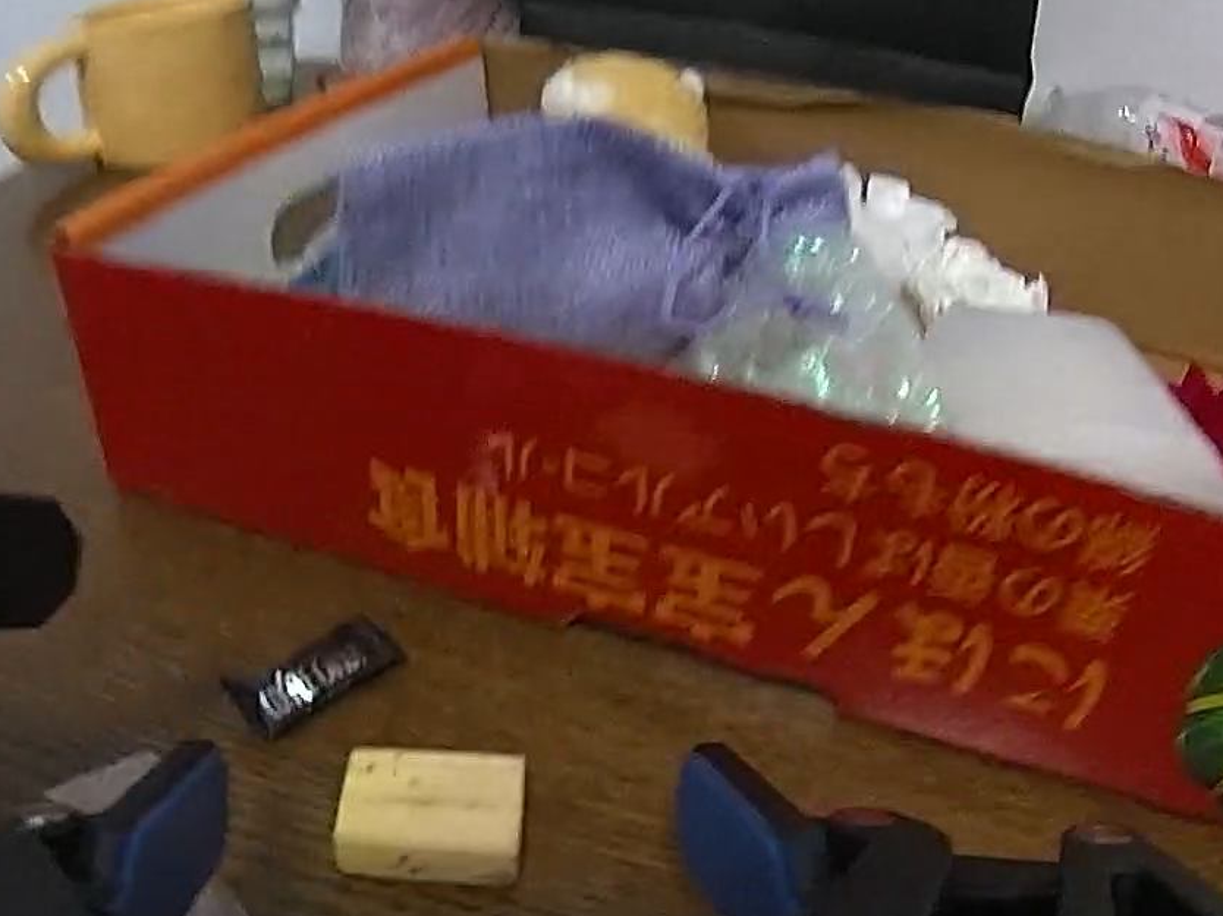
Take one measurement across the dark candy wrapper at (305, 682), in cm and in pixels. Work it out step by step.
True size ~ 3.4 cm
Opposite edges: (244, 714), (391, 638)
Size in the image = sqrt((391 - 244)**2 + (714 - 638)**2) = 165 px
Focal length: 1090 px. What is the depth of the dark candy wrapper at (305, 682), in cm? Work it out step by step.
Distance = focal length * true size / size in the image = 1090 * 3.4 / 165 = 22.5 cm
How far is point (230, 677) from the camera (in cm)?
21.7
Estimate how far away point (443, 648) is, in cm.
22.7
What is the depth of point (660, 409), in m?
0.183
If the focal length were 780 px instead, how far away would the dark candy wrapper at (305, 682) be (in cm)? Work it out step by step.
Distance = focal length * true size / size in the image = 780 * 3.4 / 165 = 16.1 cm
